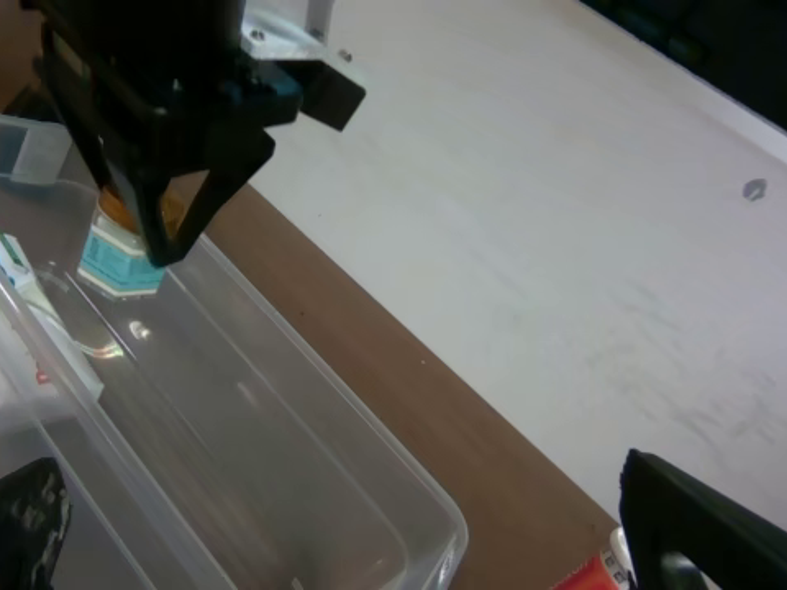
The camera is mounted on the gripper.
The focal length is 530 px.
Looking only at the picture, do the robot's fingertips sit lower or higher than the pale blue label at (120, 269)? lower
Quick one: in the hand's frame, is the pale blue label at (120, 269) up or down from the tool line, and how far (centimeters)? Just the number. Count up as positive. -2.3
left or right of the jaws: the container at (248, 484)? left
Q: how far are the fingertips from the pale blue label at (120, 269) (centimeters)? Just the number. 19.0
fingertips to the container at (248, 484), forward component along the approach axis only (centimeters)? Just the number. 16.8
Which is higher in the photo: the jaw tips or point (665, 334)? point (665, 334)
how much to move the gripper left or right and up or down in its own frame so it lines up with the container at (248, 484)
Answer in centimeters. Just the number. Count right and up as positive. (-4.7, -16.4)
